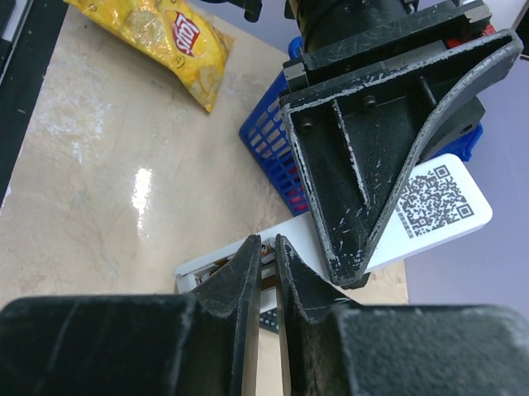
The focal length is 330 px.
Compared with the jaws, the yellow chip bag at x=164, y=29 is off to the left.
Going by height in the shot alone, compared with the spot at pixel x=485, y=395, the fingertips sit higher.
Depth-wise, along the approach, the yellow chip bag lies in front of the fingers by 15.6 in.
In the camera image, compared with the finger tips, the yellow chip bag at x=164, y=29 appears higher.
